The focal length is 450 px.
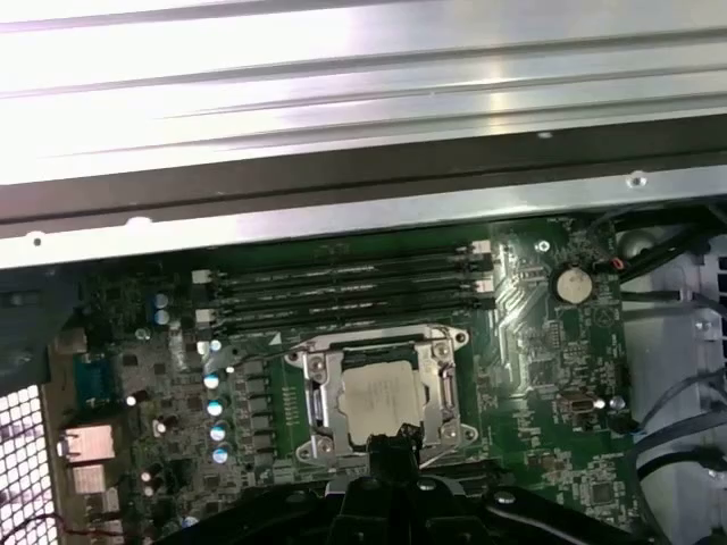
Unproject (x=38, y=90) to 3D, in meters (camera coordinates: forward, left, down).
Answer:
(0.260, 0.189, -0.110)

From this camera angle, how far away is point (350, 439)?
248mm

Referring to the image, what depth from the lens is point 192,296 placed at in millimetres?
238

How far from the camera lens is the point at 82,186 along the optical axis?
0.099 meters

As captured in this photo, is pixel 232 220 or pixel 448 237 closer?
pixel 232 220

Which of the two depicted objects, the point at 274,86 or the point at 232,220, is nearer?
the point at 232,220

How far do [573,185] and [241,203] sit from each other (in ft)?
0.249

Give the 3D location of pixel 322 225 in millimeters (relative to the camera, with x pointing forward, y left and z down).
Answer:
(102, 9, -12)

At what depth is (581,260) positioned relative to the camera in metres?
0.258

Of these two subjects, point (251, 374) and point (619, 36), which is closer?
point (251, 374)

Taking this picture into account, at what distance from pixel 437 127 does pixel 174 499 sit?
0.267 meters

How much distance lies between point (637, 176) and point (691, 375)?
0.778 feet

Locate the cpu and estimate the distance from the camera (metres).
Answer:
[385,402], 0.247 metres

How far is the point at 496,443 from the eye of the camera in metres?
0.259

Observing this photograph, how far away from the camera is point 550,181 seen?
10.3 centimetres

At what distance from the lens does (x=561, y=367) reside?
10.21 inches

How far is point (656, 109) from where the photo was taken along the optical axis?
0.274 meters

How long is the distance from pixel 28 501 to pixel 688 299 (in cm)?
36.6
